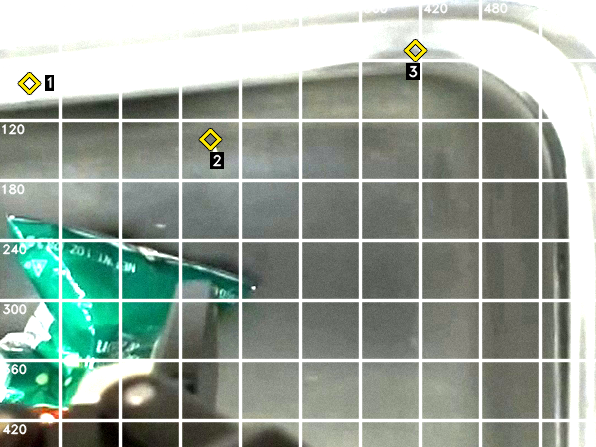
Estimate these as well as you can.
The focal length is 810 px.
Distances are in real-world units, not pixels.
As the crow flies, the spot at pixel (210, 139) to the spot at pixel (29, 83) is 10.9 cm.
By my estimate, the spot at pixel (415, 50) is 26.7 cm from the camera.
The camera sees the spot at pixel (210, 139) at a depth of 37.4 cm.
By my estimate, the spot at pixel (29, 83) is 27.9 cm from the camera.
